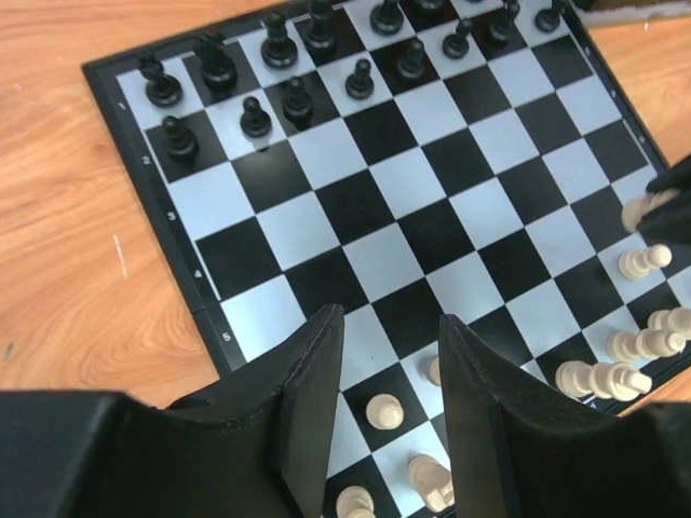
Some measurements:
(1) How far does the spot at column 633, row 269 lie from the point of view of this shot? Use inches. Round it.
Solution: 9 in
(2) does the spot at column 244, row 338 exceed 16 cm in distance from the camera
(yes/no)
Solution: yes
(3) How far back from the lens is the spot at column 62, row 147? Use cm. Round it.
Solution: 25 cm
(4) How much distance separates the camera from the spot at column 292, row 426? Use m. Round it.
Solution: 0.08 m
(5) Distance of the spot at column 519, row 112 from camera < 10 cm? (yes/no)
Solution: no
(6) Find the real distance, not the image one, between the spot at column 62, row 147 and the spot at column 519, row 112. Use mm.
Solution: 248 mm
